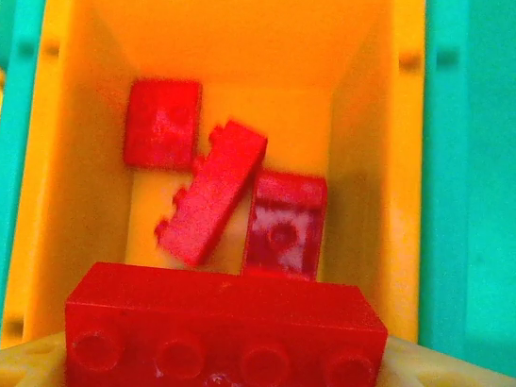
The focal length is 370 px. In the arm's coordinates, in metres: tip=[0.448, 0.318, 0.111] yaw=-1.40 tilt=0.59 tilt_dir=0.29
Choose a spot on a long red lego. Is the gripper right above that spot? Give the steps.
Long red lego: pixel (224, 330)
Spot straight below the gripper: (217, 349)
Error right in the picture ≈ 0.004 m
Error up in the picture ≈ 0.010 m
Picture right, in the arm's axes = (cos(yaw), sin(yaw)) = (cos(-1.40), sin(-1.40)) = (0.170, -0.985)
Picture up, in the arm's axes = (-sin(yaw), cos(yaw)) = (0.985, 0.170)
Move = error right · picture right + error up · picture up = 0.004 · (0.170, -0.985) + 0.010 · (0.985, 0.170) = (0.011, -0.002) m
Target = tip + move = (0.448, 0.318) + (0.011, -0.002) = (0.459, 0.316) m
Length of the move = √(0.011² + (-0.002)²) = 0.011 m
Lined up (within 0.02 m)? 0.011 < 0.02, so yes
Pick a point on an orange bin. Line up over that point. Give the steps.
Orange bin: pixel (82, 179)
Spot straight below the gripper: (217, 349)
Error right in the picture ≈ -0.051 m
Error up in the picture ≈ 0.051 m
Picture right, in the arm's axes = (cos(yaw), sin(yaw)) = (cos(-1.40), sin(-1.40)) = (0.170, -0.985)
Picture up, in the arm's axes = (-sin(yaw), cos(yaw)) = (0.985, 0.170)
Move = error right · picture right + error up · picture up = -0.051 · (0.170, -0.985) + 0.051 · (0.985, 0.170) = (0.042, 0.059) m
Target = tip + move = (0.448, 0.318) + (0.042, 0.059) = (0.490, 0.377) m
Length of the move = √(0.042² + 0.059²) = 0.072 m
Already lined up (within 0.02 m)? 0.072 ≥ 0.02, so no
